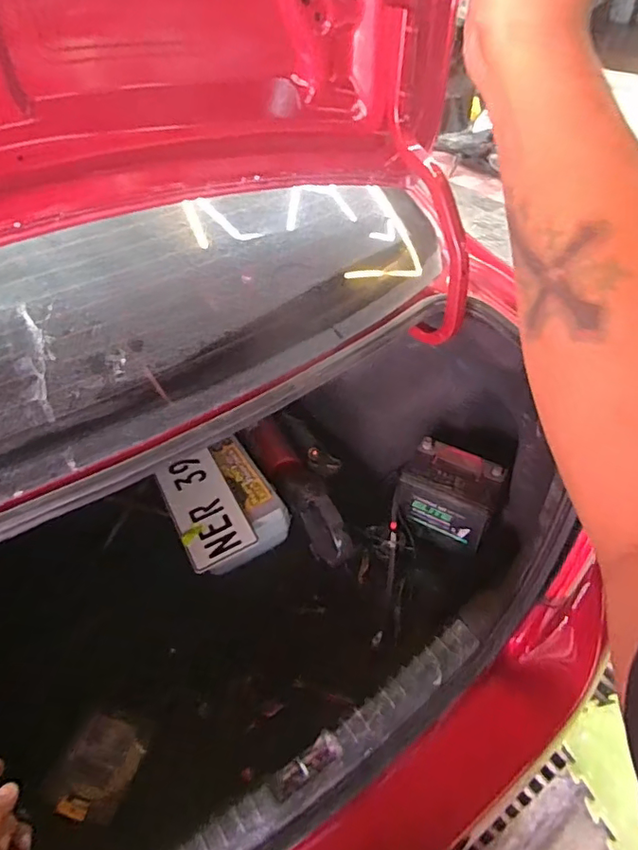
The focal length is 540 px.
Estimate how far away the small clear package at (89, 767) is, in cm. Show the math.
Opposite edges: (125, 715), (68, 820)
Real size ≈ 21.2 cm
Apparent size = √((125 - 68)² + (820 - 715)²) = 119 px
Distance = focal length · real size / apparent size = 540 · 21.2 / 119 = 96.2 cm
